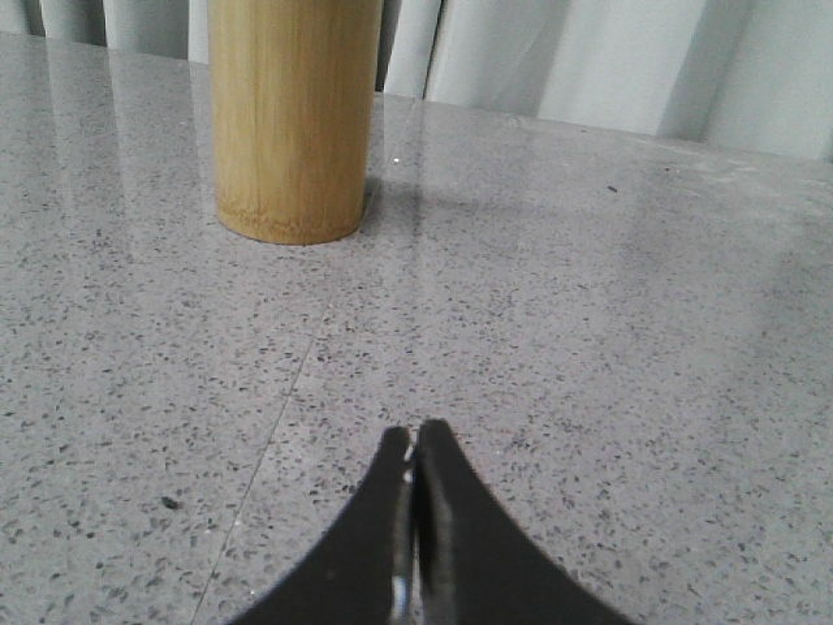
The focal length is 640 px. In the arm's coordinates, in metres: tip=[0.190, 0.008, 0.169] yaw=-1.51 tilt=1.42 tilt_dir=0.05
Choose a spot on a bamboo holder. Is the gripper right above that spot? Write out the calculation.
Bamboo holder: pixel (293, 117)
Spot straight below the gripper: below the picture
Gap right in the picture ~ -0.060 m
Gap up in the picture ~ 0.210 m
Picture right, in the arm's axes = (cos(yaw), sin(yaw)) = (cos(-1.51), sin(-1.51)) = (0.061, -0.998)
Picture up, in the arm's axes = (-sin(yaw), cos(yaw)) = (0.998, 0.061)
Move = gap right * picture right + gap up * picture up = -0.060 * (0.061, -0.998) + 0.210 * (0.998, 0.061) = (0.206, 0.073) m
New position = tip + move = (0.190, 0.008) + (0.206, 0.073) = (0.396, 0.081) m
Distance to move = sqrt(0.206**2 + 0.073**2) = 0.219 m
Lined up (within 0.02 m)? 0.219 >= 0.02, so no
